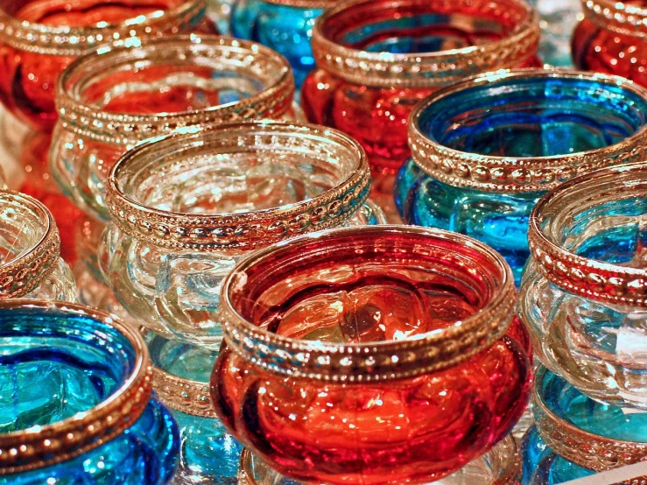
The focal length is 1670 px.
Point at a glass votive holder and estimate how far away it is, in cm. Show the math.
Position in the image: (371, 354)
Edges: (216, 362), (521, 347)
Span in pixels = √((521 - 216)² + (362 - 347)²) = 305 px
True span ≈ 8.0 cm
Distance from the camera = focal length × true span / span in pixels = 1670 × 8.0 / 305 = 43.8 cm
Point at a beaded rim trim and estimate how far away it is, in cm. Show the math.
Position in the image: (375, 352)
Edges: (225, 336), (514, 310)
Span in pixels = √((514 - 225)² + (336 - 310)²) = 290 px
True span ≈ 7.2 cm
Distance from the camera = focal length × true span / span in pixels = 1670 × 7.2 / 290 = 41.5 cm
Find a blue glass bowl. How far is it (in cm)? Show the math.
Position in the image: (194, 412)
Edges: (163, 337), (217, 482)
Span in pixels = √((217 - 163)² + (482 - 337)²) = 155 px
True span ≈ 4.8 cm
Distance from the camera = focal length × true span / span in pixels = 1670 × 4.8 / 155 = 51.7 cm
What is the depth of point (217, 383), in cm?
45.2
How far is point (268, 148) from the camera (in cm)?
56.4
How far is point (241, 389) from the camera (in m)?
0.443
